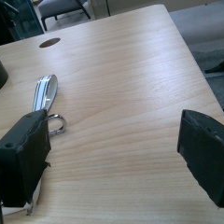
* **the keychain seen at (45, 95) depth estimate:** 22.8 cm.
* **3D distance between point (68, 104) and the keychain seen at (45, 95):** 2.8 cm.
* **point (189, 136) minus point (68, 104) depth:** -14.0 cm.
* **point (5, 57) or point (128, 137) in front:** Point (128, 137).
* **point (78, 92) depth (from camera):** 25.0 cm.
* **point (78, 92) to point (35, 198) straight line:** 13.8 cm.
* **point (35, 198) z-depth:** 14.5 cm.
